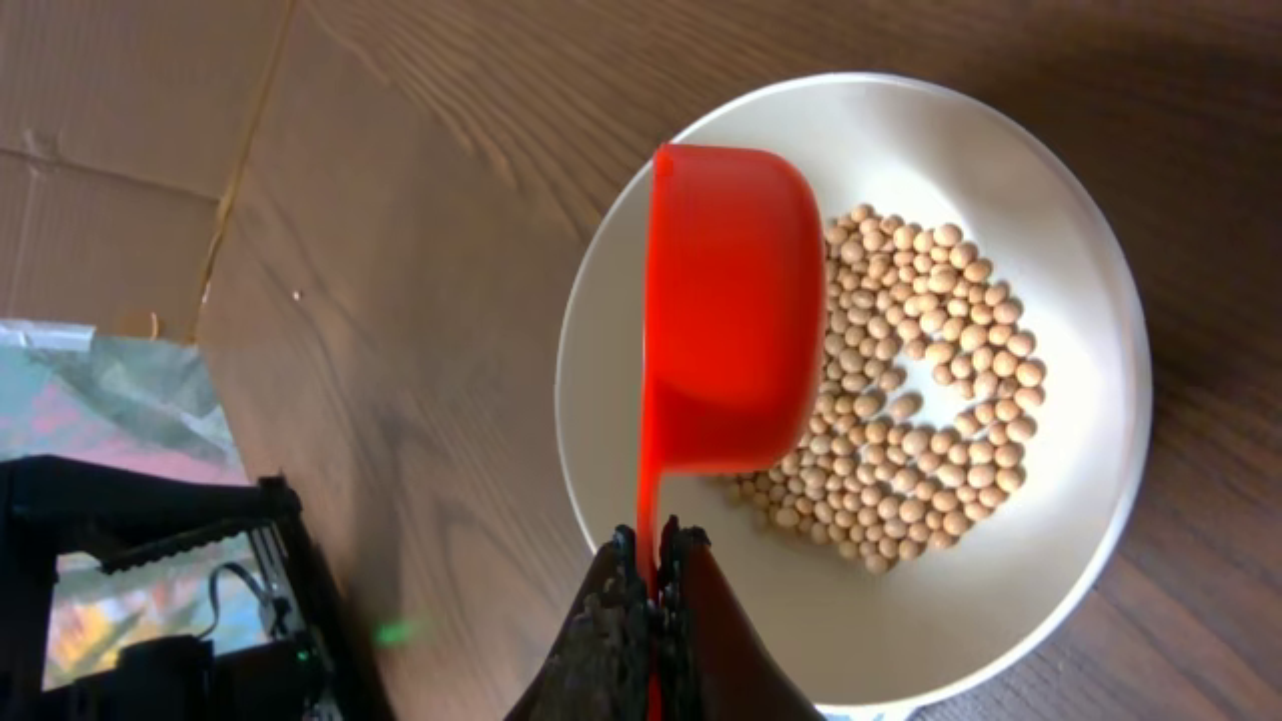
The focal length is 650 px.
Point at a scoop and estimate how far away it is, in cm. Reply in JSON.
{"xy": [736, 247], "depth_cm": 9.4}
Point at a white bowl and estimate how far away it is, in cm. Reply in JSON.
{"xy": [892, 639], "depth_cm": 18.0}
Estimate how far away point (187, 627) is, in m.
1.151
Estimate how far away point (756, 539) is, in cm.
23.5
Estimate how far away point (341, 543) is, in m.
0.549
